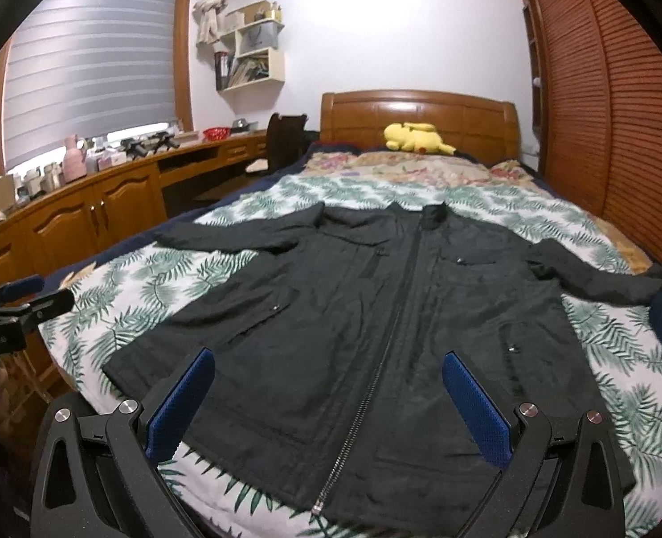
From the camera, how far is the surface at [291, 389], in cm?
21.8 centimetres

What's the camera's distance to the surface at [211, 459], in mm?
158 millimetres

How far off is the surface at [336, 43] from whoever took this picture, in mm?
1599 millimetres

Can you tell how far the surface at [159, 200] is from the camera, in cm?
117.7 centimetres

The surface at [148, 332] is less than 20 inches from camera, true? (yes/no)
yes

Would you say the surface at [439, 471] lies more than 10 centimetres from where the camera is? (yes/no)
yes

